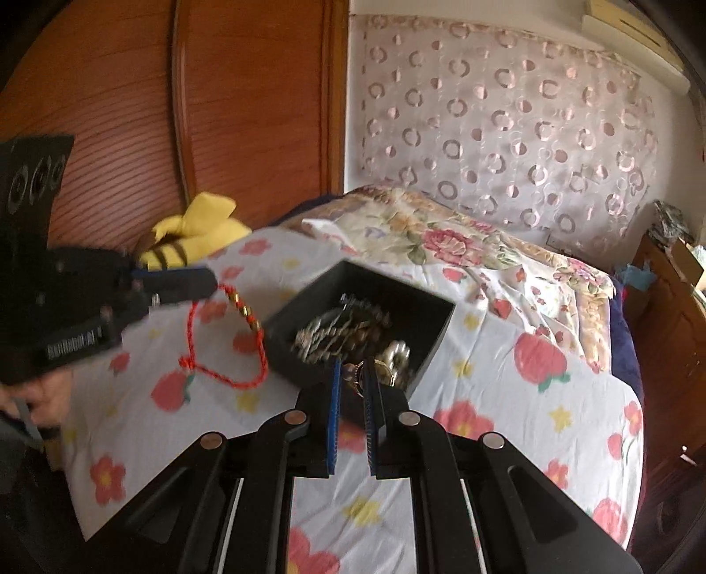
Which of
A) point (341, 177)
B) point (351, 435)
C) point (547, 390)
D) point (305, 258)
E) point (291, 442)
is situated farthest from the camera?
point (341, 177)

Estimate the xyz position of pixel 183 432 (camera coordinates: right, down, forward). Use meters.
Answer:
(-0.148, 0.119, 0.184)

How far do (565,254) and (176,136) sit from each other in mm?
2286

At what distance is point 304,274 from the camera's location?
36.6cm

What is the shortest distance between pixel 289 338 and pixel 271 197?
955mm

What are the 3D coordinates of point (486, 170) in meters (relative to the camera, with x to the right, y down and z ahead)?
(0.948, -0.892, 1.591)

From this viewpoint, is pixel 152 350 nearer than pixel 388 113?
Yes

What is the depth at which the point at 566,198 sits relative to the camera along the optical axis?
1332mm

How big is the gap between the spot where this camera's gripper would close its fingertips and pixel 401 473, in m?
0.066

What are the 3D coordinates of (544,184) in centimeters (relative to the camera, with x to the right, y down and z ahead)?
(131.1, -76.8, 138.8)

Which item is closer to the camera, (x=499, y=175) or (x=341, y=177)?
(x=499, y=175)

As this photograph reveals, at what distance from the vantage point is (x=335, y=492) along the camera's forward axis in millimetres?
161

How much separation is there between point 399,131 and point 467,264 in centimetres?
144.3

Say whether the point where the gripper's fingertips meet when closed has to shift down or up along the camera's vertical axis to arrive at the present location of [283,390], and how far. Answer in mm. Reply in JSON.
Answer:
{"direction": "down", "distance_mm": 47}

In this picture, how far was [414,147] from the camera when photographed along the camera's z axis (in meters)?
1.792

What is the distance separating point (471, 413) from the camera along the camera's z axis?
21.0 cm

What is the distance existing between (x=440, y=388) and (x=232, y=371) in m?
0.199

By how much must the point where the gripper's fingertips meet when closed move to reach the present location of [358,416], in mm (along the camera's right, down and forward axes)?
(4, 54, 64)

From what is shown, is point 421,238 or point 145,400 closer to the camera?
point 145,400

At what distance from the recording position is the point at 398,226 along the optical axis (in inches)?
42.33

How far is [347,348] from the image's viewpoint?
24.0cm

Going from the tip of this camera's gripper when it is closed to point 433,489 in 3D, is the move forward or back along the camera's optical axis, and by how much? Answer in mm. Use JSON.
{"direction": "back", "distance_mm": 78}

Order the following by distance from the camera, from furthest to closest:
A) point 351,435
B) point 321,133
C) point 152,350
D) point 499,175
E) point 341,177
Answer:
point 341,177 > point 499,175 > point 321,133 > point 152,350 > point 351,435

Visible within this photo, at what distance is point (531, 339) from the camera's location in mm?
273

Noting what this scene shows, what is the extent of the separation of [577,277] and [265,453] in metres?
1.254

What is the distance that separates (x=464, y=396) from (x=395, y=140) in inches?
82.16

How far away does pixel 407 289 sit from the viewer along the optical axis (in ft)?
0.852
